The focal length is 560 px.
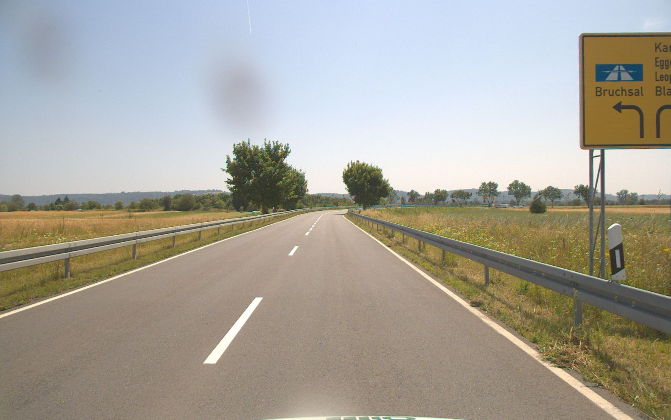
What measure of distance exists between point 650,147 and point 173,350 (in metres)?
9.68

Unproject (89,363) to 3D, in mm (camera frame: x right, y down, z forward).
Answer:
(-2459, 1459, 5509)

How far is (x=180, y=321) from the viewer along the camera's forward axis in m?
7.47

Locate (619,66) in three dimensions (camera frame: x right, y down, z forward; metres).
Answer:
(3.78, -1.82, 7.68)

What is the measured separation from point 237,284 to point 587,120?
6844mm

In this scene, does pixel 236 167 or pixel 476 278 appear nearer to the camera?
pixel 476 278

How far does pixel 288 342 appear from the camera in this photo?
20.7ft

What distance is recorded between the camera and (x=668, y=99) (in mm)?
8980

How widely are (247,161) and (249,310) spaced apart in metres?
63.7

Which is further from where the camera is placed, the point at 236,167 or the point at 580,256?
the point at 236,167

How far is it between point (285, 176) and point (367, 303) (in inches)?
2617

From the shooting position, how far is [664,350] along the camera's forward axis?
20.3 ft

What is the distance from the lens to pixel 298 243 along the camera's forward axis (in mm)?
22458

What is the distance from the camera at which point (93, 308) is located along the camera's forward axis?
835 centimetres

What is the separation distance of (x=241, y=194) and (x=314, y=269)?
61.4 m

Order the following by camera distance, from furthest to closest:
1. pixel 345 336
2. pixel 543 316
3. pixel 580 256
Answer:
pixel 580 256 → pixel 543 316 → pixel 345 336

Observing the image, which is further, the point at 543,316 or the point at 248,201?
the point at 248,201

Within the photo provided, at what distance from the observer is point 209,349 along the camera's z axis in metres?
6.02

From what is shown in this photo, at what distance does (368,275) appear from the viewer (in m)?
12.5

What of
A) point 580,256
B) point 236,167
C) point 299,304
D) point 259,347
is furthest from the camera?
point 236,167

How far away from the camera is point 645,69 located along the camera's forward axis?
8.96m

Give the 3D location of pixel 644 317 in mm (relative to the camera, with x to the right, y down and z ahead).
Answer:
(2836, 990, 5279)

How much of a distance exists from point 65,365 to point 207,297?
13.4ft
